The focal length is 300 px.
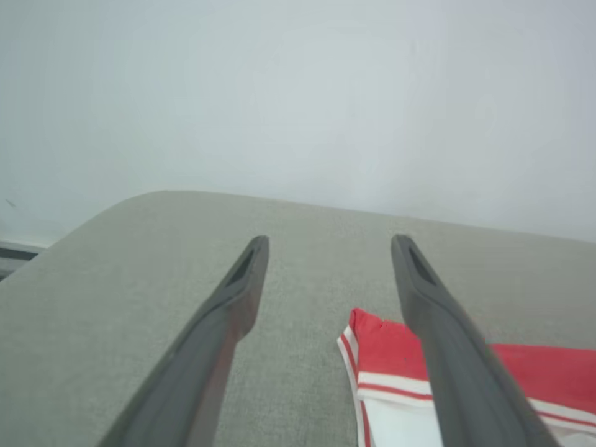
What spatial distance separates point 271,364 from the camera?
22.5 centimetres

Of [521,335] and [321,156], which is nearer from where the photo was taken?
[521,335]

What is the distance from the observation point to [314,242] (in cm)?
36.5

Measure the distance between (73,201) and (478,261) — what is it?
0.84 meters

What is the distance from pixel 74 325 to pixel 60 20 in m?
0.58

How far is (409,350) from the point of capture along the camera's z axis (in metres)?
0.22

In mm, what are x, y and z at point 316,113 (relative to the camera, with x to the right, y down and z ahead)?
(35, -205, 566)

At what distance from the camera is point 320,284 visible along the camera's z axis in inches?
11.79

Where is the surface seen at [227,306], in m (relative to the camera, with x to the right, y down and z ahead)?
(-0.018, 0.022, 0.080)

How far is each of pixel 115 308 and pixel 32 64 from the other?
0.60 m

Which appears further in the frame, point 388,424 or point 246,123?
point 246,123

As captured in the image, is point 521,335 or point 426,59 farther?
point 426,59

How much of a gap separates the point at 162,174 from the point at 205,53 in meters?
0.26

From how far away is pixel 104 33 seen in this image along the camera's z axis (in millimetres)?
554

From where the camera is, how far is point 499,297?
290mm

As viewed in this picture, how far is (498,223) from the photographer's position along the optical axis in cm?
61.2

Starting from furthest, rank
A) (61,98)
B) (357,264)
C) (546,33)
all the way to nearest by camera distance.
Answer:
(61,98), (546,33), (357,264)

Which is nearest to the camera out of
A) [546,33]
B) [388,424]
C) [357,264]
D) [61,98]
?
[388,424]

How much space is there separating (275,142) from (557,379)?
0.55 meters

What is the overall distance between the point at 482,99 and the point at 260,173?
0.44m

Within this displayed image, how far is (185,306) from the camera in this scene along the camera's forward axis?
0.28m

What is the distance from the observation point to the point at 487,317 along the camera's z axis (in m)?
0.27

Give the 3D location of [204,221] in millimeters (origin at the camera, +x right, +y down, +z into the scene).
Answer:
(-123, -3, 411)
